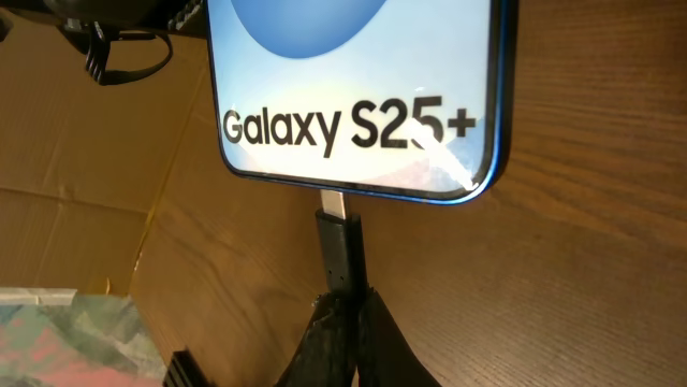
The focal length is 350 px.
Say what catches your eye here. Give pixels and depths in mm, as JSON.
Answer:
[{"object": "charger plug", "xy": [338, 249], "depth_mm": 87}]

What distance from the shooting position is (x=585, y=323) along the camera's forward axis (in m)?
0.238

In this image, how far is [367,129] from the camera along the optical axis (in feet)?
0.224

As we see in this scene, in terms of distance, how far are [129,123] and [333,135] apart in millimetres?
835

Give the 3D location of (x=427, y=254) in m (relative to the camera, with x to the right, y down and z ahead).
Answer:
(0.083, 0.059, 0.330)

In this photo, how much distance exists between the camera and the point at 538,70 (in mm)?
301

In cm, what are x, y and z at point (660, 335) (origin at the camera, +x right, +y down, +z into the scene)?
(19.7, 8.8, 21.3)

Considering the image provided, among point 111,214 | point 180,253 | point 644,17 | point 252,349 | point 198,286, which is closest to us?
point 644,17

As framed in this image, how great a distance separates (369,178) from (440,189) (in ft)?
0.047

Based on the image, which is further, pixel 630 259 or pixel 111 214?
pixel 111 214

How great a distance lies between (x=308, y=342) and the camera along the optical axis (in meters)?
0.069

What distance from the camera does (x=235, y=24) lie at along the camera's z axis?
0.080 m

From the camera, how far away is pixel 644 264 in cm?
22.5

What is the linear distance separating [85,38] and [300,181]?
0.160 m

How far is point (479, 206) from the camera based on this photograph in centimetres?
30.8

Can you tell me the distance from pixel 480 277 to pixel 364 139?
26.4 centimetres

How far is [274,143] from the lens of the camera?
3.21 inches

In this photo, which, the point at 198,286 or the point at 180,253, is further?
the point at 180,253
